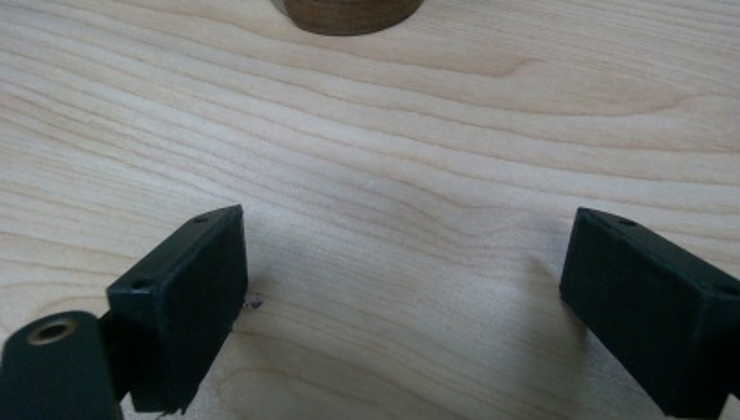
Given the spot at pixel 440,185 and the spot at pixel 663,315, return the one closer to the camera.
spot at pixel 663,315

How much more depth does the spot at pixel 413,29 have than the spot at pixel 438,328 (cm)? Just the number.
5.0

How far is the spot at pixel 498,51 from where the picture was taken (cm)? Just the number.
14.1

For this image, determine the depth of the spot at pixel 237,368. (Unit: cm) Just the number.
9.3

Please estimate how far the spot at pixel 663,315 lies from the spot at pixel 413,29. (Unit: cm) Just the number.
12.2

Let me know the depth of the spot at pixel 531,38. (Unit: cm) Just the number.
14.4

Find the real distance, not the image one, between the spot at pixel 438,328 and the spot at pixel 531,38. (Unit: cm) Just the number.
11.2

